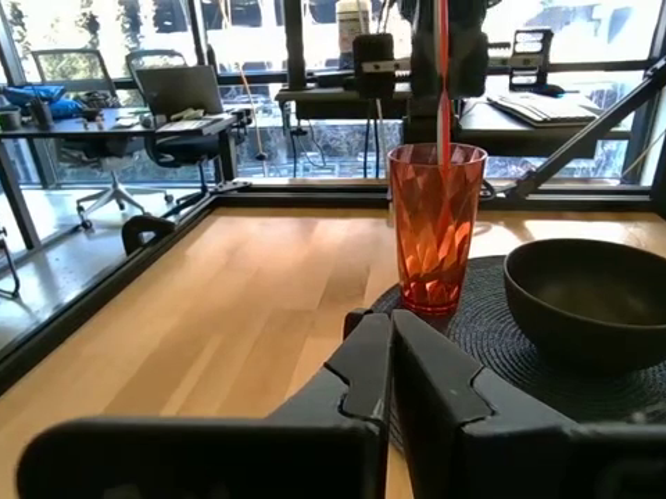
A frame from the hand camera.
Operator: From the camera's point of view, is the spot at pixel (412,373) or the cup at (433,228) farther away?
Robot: The cup at (433,228) is more distant.
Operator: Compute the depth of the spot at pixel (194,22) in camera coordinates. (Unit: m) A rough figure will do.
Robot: I'd say 3.00 m.
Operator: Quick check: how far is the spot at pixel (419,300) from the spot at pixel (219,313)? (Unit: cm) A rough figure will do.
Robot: That's roughly 21 cm.
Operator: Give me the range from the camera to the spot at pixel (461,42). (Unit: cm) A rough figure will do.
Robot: About 40 cm.
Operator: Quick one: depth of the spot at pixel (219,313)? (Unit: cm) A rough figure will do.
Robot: About 49 cm.
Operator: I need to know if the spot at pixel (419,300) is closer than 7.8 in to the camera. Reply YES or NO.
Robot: NO
